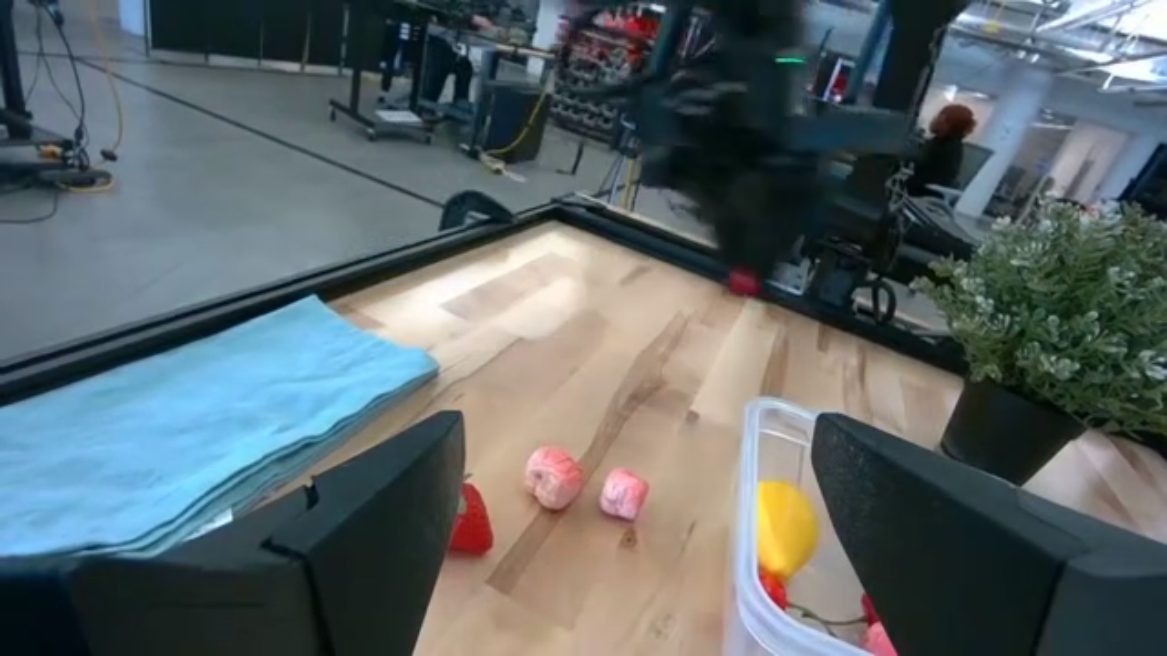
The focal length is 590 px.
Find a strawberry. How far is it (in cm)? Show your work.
Pixel: (471, 540)
Opposite edges: (470, 552), (480, 494)
Size in the image = √((480 - 470)² + (552 - 494)²) = 59 px
Actual size ≈ 2.7 cm
Depth = focal length × actual size / size in the image = 590 × 2.7 / 59 = 27.0 cm
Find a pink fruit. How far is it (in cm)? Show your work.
Pixel: (553, 476)
Opposite edges: (531, 456), (574, 498)
Size in the image = √((574 - 531)² + (498 - 456)²) = 60 px
Actual size ≈ 3.2 cm
Depth = focal length × actual size / size in the image = 590 × 3.2 / 60 = 31.5 cm
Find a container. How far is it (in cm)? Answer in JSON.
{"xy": [763, 629], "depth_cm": 21.8}
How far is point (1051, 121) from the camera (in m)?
3.661
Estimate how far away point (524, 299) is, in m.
0.562
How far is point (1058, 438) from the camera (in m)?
0.454
